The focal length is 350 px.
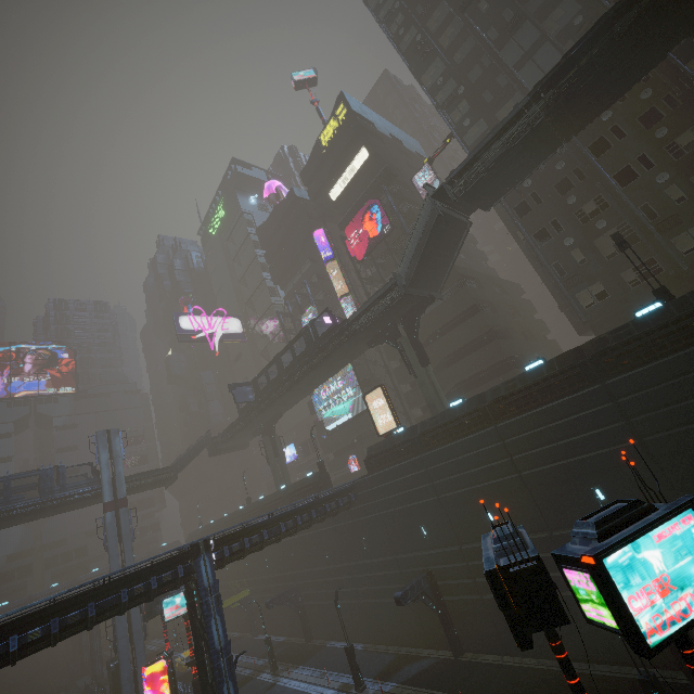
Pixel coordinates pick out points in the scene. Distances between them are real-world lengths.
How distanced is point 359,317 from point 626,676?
24977 mm

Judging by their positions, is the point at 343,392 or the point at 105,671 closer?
the point at 343,392

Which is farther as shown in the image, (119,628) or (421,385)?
(119,628)

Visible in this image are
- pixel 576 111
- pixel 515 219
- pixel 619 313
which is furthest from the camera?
pixel 515 219

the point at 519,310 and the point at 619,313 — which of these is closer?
the point at 619,313

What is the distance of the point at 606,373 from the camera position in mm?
16922

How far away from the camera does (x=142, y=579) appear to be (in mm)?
18375

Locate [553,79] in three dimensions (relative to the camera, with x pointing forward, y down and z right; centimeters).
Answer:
(1850, -1425, 1101)

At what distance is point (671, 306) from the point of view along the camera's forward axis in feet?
51.0

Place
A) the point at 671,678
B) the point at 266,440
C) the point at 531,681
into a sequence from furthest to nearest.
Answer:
1. the point at 266,440
2. the point at 531,681
3. the point at 671,678

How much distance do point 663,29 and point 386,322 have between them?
2261cm

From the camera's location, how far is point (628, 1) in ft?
52.9

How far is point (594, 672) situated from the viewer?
54.4 feet

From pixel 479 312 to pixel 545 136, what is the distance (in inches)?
579

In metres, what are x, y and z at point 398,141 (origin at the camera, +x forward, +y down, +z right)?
(50.81, -30.09, 7.54)

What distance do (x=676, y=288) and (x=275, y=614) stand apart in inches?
1877

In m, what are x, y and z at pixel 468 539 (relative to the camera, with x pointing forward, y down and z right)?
(22.00, 12.20, 7.73)

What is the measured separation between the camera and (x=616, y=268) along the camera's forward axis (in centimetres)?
2533

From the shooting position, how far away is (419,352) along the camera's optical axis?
2883 centimetres

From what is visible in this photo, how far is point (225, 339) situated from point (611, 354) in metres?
65.7

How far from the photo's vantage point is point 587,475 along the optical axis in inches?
684

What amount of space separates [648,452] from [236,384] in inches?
1452

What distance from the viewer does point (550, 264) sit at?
88.9 feet
